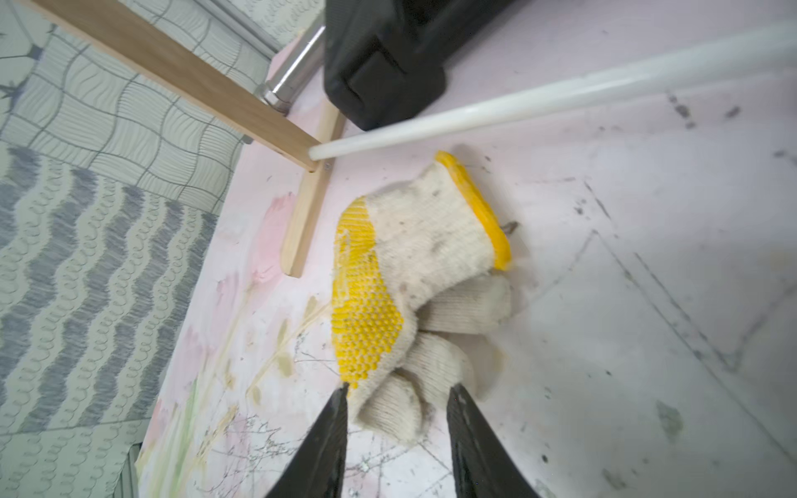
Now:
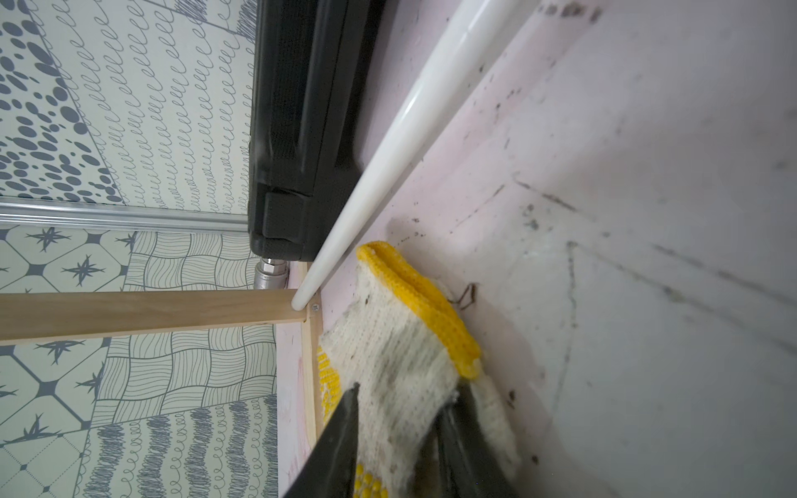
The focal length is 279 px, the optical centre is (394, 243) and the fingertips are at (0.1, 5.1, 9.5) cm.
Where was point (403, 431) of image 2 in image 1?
[433, 280]
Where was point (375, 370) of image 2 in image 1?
[423, 240]
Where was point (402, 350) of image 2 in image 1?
[455, 237]
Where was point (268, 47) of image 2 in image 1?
out of view
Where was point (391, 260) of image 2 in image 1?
[465, 178]
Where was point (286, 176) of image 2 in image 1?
[402, 49]
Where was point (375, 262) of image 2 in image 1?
[457, 172]
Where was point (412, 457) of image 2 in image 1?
[433, 295]
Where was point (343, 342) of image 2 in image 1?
[393, 210]
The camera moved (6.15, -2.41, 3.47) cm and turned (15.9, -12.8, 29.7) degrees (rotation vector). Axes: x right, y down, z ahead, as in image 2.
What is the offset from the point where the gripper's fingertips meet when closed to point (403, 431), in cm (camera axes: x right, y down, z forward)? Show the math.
Same point in image 1: (433, 280)
Lens distortion: small
Without the rotation = (433, 280) rotated by (-15.9, 12.8, -29.7) degrees = (539, 320)
Disparity in x = 539 - 403 = 136 px
Pixels from centre = 539 - 394 = 145 px
Depth = (focal length × move right - pixels from centre × move ahead) / disparity = (279 × 6.15 - 145 × 3.47) / 136 = (1715.85 - 503.15) / 136 = 1212.7 / 136 = 8.9 cm
Right of the camera ≈ 0.3 cm
Down from the camera ≈ 5.7 cm
Offset = (right, down, depth) - fingertips = (0.3, 5.7, 8.9) - (0.1, 5.1, 9.5) = (0.2, 0.6, -0.6) cm
Between the fingers? yes
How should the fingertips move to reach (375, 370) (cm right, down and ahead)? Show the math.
Same point in image 1: (423, 240)
Lens distortion: small
Without the rotation = (423, 240) rotated by (-15.9, 12.8, -29.7) degrees = (503, 285)
Disparity in x = 503 - 375 = 128 px
Pixels from centre = 503 - 394 = 109 px
Depth = (focal length × move right - pixels from centre × move ahead) / disparity = (279 × 6.15 - 109 × 3.47) / 128 = (1715.85 - 378.23) / 128 = 1337.62 / 128 = 10.5 cm
Right of the camera ≈ -0.7 cm
Down from the camera ≈ 4.5 cm
Offset = (right, down, depth) - fingertips = (-0.7, 4.5, 10.5) - (0.1, 5.1, 9.5) = (-0.8, -0.6, 1.0) cm
Between the fingers? maybe
